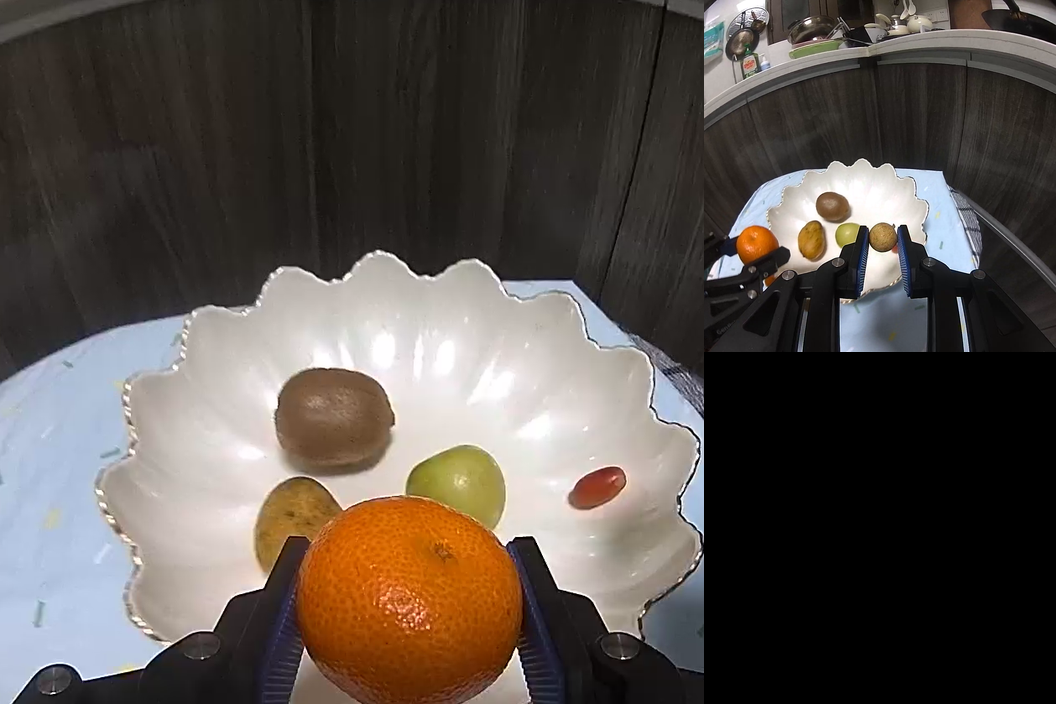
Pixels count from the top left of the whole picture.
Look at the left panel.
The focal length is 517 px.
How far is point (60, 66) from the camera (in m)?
0.28
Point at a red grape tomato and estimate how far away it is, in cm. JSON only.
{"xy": [597, 487], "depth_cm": 25.6}
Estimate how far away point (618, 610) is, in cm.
19.2
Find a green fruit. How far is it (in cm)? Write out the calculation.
Location: (458, 480)
Edge pixels: (421, 461), (506, 497)
Span in pixels = √((506 − 421)² + (497 − 461)²) = 92 px
True span ≈ 4.3 cm
Distance = focal length × true span / span in pixels = 517 × 4.3 / 92 = 24.2 cm
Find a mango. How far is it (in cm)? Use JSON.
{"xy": [290, 519], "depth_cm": 22.4}
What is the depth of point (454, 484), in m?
0.23
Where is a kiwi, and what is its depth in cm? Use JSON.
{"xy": [333, 420], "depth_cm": 25.5}
